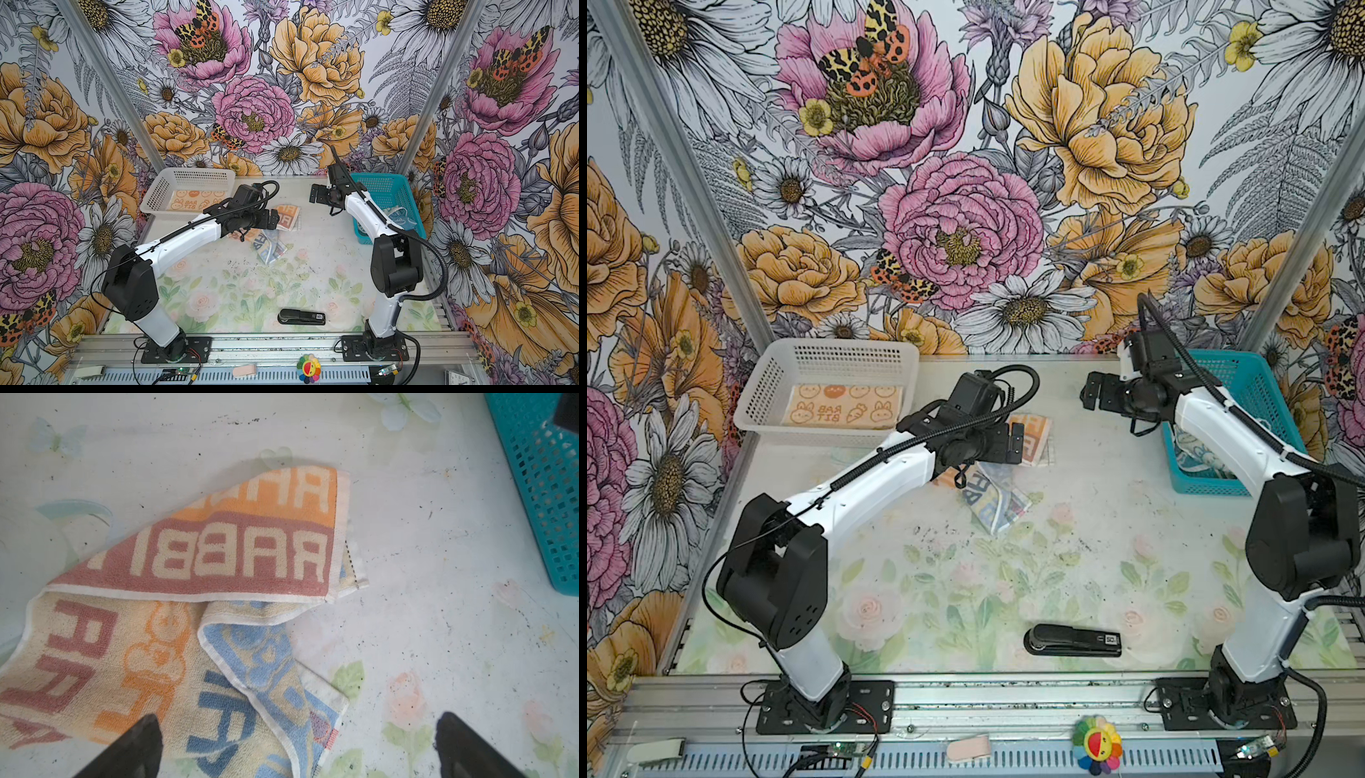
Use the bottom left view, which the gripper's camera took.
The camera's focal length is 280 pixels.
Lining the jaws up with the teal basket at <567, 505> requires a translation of 29.0 centimeters right and 1.3 centimeters up.
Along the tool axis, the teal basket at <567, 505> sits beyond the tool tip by 23.3 centimeters.
